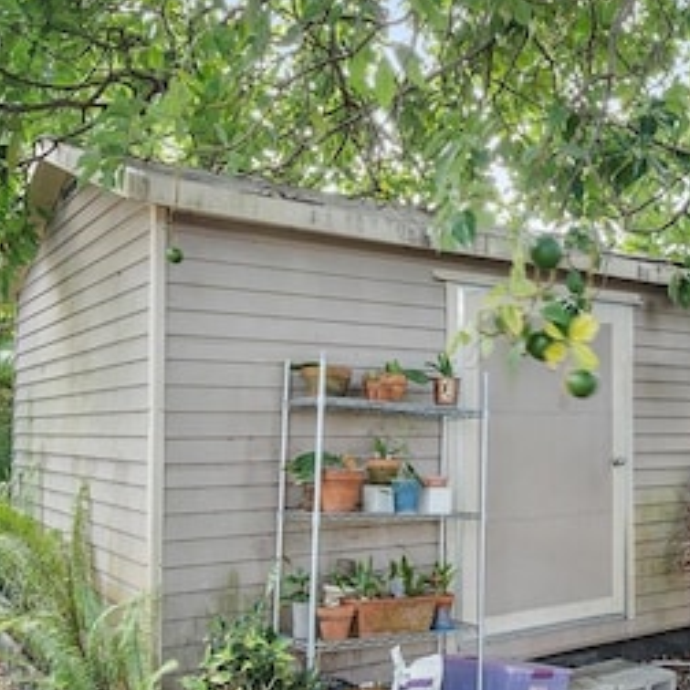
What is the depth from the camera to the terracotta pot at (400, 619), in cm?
395.9
